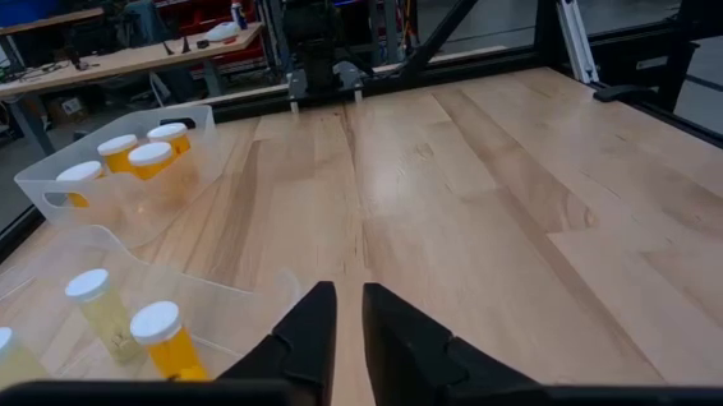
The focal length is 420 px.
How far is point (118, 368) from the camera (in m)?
0.28
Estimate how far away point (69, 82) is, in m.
2.12
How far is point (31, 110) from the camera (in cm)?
276.4
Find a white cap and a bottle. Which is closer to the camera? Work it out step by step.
White cap: at (156, 321), depth ≈ 22.0 cm
Bottle: at (91, 289), depth ≈ 25.7 cm
Comparison: 22.0 < 25.7
Closer to the camera: white cap
